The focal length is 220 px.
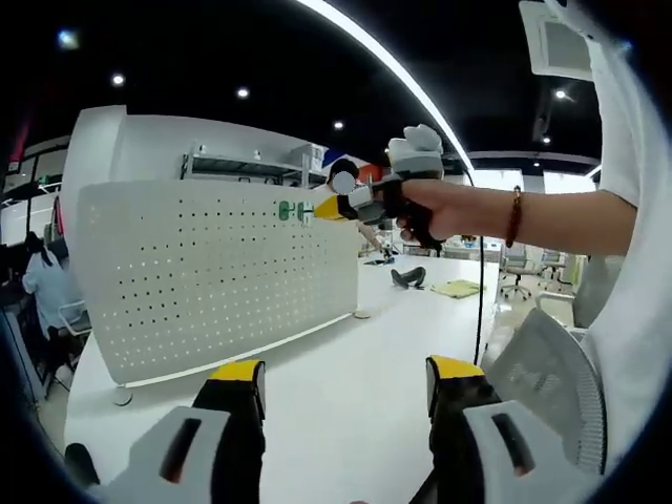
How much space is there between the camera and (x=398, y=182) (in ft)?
0.801

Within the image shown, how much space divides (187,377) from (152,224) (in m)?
0.298

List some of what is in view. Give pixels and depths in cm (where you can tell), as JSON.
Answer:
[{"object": "cable", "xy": [480, 309]}, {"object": "white perforated mounting plate", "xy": [210, 273], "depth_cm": 36.7}, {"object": "white table", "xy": [347, 389], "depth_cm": 34.4}]

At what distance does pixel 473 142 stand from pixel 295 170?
366.3 centimetres

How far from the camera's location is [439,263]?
1.702 meters

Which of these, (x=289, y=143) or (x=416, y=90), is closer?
(x=416, y=90)

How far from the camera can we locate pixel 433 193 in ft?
0.747

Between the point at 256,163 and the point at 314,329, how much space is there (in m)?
2.332

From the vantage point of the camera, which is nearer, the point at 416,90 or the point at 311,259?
the point at 311,259

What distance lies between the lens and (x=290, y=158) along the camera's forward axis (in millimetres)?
3171

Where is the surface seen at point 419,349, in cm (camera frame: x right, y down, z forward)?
(18.3, 21.6, 46.7)

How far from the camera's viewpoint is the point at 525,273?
2.609m

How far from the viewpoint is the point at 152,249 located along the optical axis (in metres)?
0.277

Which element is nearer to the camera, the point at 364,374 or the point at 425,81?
the point at 364,374

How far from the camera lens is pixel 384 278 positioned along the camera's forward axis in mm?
1191

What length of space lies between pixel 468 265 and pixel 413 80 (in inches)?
73.06

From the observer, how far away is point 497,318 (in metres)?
2.198

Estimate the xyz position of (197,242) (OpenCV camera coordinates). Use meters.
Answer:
(-0.262, -0.027, 0.343)
